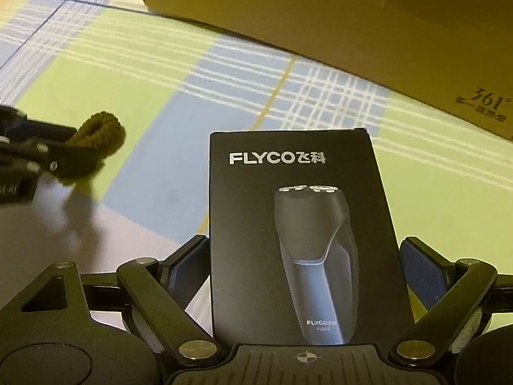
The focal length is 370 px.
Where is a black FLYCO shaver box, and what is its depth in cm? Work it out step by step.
Position in the image: (302, 237)
Endpoints: (210, 245), (395, 240)
Apparent size = √((395 - 210)² + (245 - 240)²) = 185 px
Actual size ≈ 6.6 cm
Distance = focal length × actual size / apparent size = 370 × 6.6 / 185 = 13.2 cm
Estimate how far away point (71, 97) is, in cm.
25.3
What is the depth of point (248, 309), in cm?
11.3
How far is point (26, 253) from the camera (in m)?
0.184
